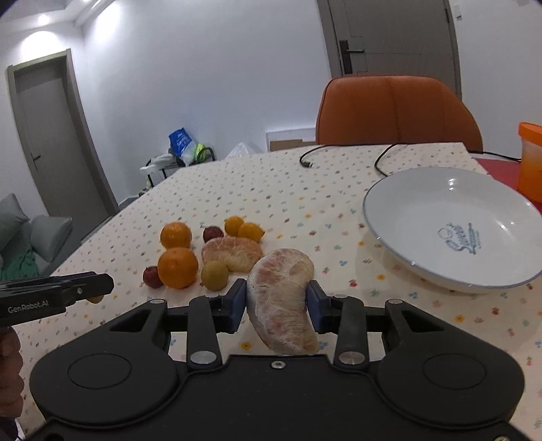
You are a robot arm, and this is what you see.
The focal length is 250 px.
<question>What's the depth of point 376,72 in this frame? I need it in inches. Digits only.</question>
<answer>50.8</answer>
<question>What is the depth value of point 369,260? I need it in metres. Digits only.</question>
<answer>0.222</answer>
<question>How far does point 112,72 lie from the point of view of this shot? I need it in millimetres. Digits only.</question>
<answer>1707</answer>
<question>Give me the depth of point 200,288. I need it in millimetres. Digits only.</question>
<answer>230</answer>
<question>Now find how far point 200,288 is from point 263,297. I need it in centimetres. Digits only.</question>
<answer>13.3</answer>
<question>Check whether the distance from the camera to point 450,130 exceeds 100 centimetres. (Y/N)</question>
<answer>N</answer>
